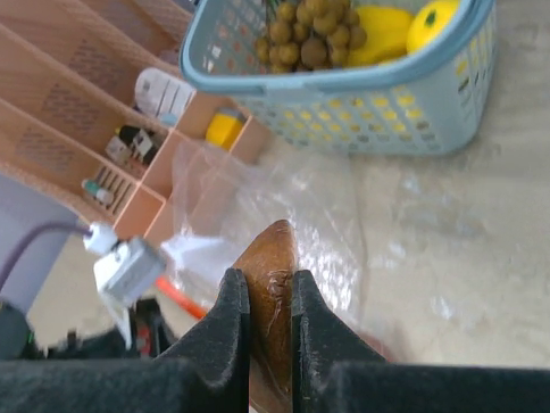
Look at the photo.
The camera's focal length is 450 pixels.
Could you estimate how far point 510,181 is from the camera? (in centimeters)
Somewhere near 41.4 cm.
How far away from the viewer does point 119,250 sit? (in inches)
About 12.6 in.
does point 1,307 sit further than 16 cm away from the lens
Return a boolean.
true
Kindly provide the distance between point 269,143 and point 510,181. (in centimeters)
Around 29.6 cm, point to point.
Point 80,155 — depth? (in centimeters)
The depth is 75.5 cm.
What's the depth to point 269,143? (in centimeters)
About 59.6 cm.
